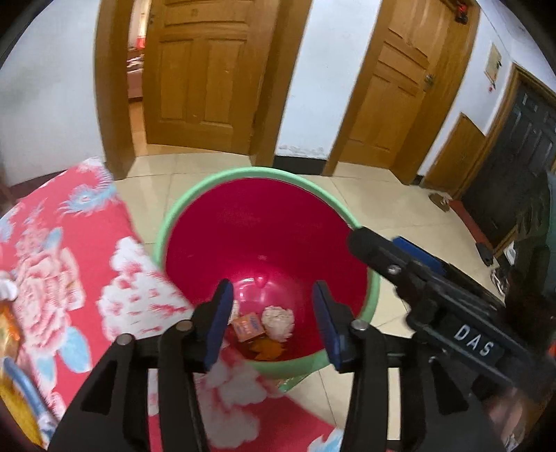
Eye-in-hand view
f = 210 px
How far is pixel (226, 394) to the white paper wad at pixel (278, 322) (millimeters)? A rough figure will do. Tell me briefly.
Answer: Straight line: 264 millimetres.
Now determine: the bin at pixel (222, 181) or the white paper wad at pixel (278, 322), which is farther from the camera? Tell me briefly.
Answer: The white paper wad sits farther back.
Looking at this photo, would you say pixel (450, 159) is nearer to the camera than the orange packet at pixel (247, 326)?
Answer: no
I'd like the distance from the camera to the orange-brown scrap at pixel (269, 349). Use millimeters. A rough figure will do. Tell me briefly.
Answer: It's about 321 millimetres away.
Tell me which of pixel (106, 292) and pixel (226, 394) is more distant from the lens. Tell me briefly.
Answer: I'd go with pixel (106, 292).
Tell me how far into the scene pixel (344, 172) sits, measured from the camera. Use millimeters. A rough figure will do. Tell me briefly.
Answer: Maybe 1479 millimetres.
